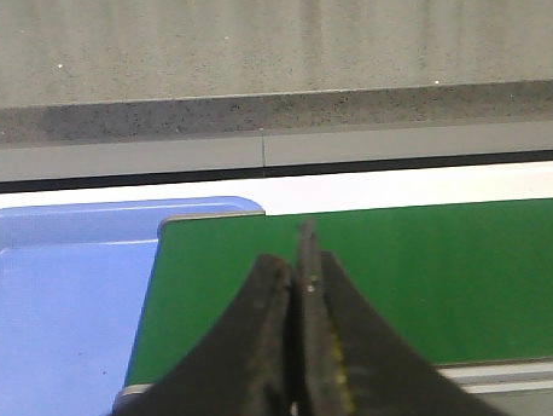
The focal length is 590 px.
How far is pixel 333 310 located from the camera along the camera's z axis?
0.297ft

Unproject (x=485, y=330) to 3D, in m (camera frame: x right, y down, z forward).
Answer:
(0.116, 0.067, 0.336)

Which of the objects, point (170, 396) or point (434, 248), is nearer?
point (170, 396)

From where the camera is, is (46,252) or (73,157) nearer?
(46,252)

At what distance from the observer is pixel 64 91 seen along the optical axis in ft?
1.89

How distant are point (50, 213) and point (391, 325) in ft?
1.01

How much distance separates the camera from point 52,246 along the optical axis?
0.52 meters

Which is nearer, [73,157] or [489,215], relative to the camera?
[489,215]

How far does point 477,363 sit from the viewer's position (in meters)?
0.32

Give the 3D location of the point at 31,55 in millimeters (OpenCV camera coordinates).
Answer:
(-274, -172, 669)

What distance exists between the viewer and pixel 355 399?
0.07 metres

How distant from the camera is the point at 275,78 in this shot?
1.940 feet

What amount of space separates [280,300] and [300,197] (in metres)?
0.48

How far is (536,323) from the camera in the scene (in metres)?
0.34

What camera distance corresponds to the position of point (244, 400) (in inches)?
2.56

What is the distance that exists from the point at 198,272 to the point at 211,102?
0.736ft

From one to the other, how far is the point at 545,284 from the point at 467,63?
0.30m

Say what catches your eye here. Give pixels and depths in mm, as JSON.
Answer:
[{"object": "blue tray", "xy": [16, 328], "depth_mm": 441}, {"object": "belt", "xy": [485, 267], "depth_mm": 377}]
